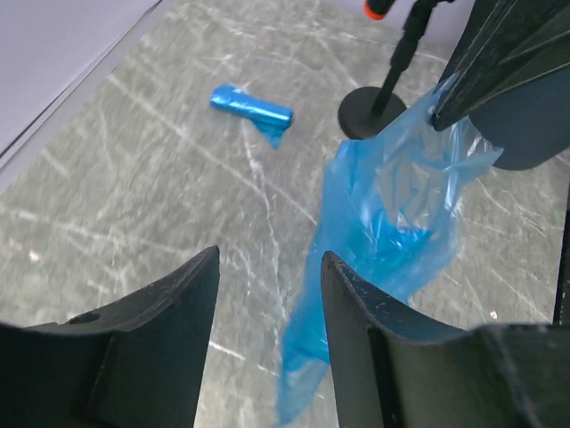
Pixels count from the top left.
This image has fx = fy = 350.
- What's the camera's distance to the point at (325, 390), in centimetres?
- 38.5 cm.
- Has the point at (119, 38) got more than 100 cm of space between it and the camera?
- No.
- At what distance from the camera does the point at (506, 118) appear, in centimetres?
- 44.7 cm.
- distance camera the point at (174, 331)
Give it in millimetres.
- 91 mm.
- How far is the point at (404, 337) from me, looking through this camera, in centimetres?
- 6.1 cm.
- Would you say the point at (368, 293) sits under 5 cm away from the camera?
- No.
